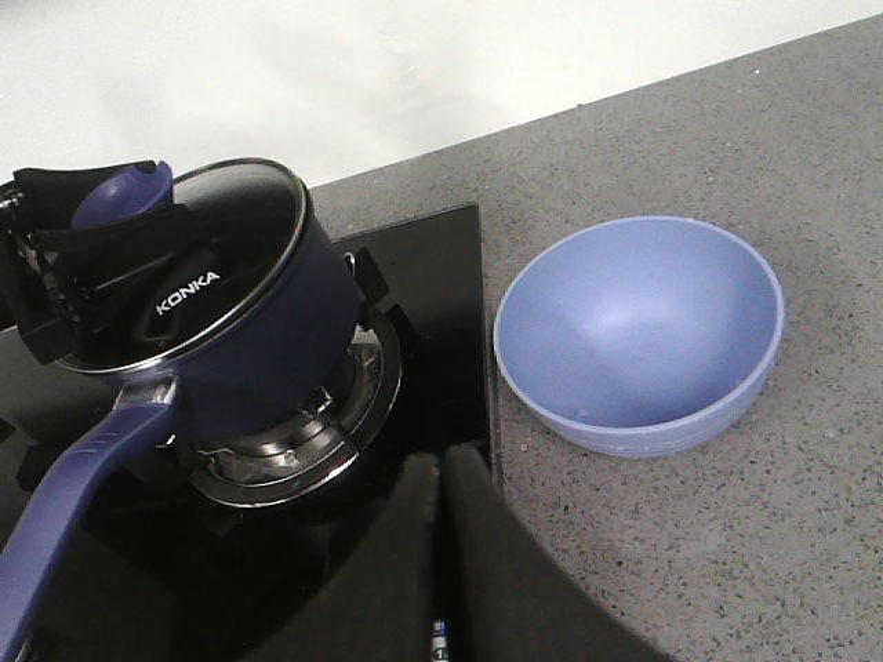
Prompt: How wide is the light blue bowl from the gripper's point of view? Roughly is fine.
Response: 6 inches

Prompt: From the camera, how far is the light blue bowl? Roughly is fine.
Response: 17 inches

Prompt: How far does the long blue handle at pixel [133, 428] sit from the light blue bowl at pixel [639, 331]? Roughly is fine.
Response: 12 inches

